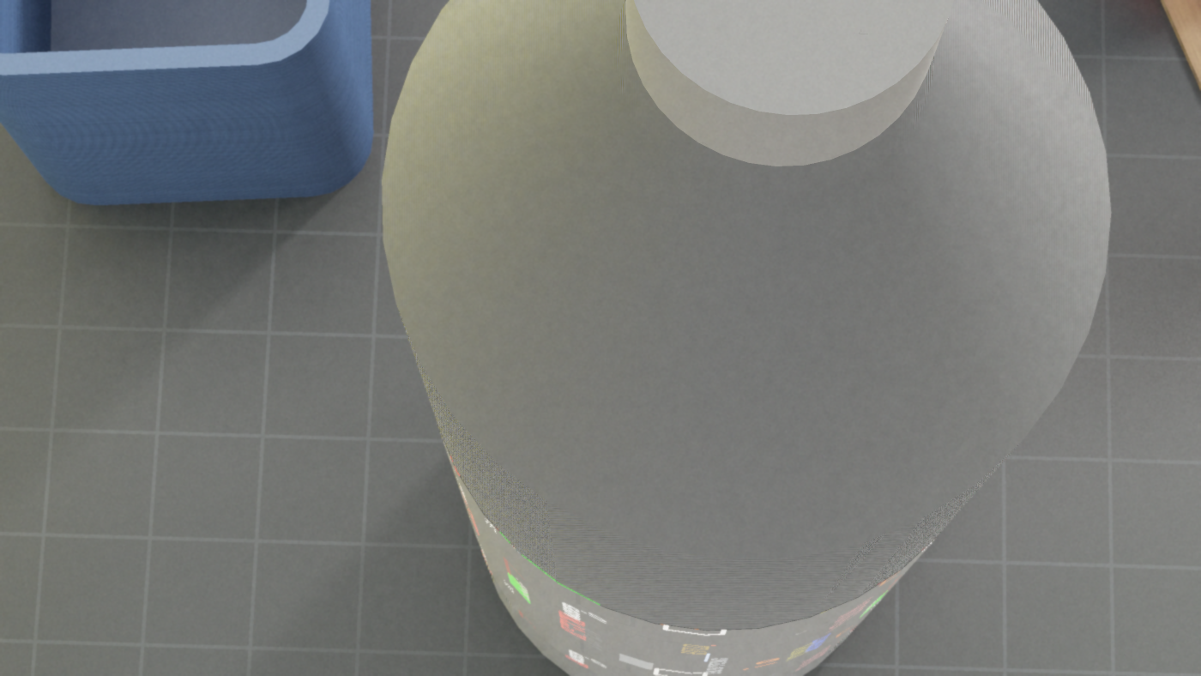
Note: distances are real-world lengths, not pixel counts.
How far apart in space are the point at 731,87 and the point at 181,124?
28.5 cm

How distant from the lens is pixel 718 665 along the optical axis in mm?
424

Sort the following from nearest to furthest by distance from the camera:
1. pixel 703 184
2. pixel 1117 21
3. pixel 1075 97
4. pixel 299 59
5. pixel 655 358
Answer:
pixel 703 184 → pixel 655 358 → pixel 1075 97 → pixel 299 59 → pixel 1117 21

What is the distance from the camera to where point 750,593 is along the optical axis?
328mm

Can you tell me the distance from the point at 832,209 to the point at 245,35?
1.052 feet

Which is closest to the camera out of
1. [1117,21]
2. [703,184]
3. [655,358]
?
[703,184]

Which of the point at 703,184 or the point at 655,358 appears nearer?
the point at 703,184

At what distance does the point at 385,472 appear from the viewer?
532 mm

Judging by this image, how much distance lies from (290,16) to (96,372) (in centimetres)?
8.8

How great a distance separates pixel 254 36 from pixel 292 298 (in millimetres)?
59

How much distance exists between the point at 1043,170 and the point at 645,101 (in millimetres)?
59

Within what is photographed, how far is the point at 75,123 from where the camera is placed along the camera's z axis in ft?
1.60

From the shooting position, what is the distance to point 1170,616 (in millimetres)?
525

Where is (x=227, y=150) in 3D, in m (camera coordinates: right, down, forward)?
(-0.076, -0.038, 0.510)

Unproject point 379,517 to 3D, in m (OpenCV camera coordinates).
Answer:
(-0.046, 0.038, 0.530)

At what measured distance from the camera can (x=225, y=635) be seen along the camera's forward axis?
525 mm

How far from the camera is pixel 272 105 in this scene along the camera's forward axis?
48.3cm

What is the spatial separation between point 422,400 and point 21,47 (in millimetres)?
111

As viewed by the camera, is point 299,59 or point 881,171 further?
point 299,59

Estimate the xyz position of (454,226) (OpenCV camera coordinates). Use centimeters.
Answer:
(-1.7, -1.3, 28.6)

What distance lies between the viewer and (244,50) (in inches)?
18.14

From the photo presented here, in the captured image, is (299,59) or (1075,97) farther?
(299,59)

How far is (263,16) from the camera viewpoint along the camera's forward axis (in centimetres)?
55.1
